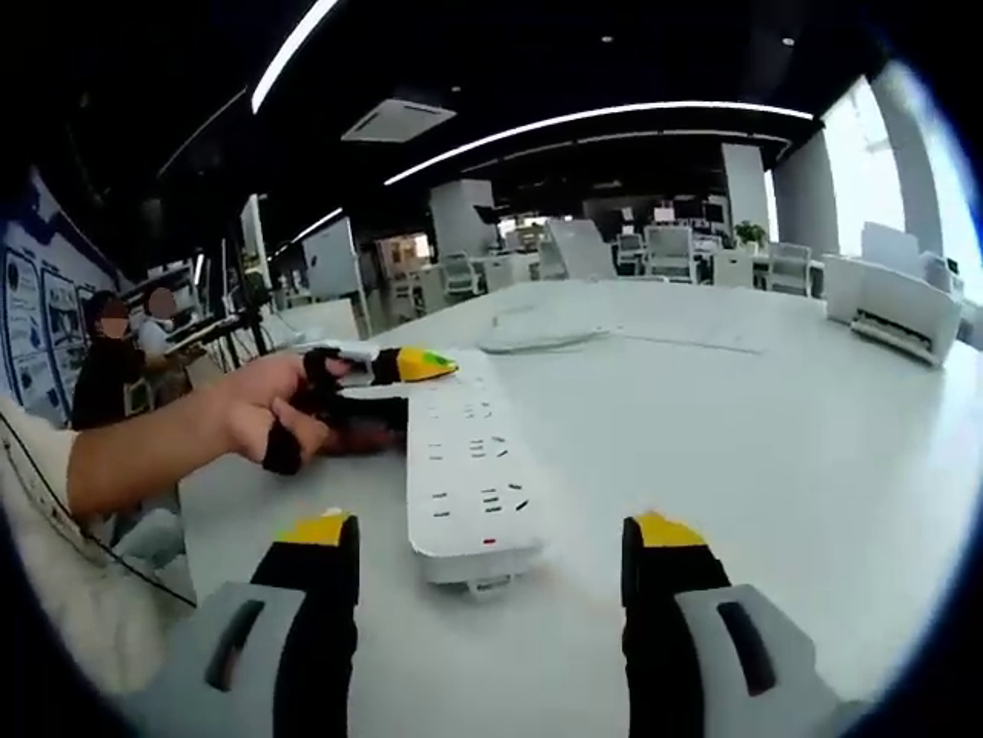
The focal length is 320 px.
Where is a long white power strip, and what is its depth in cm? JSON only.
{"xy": [472, 480], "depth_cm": 14.2}
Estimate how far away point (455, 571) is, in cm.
11.0
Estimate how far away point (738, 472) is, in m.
0.17
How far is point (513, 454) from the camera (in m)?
0.16
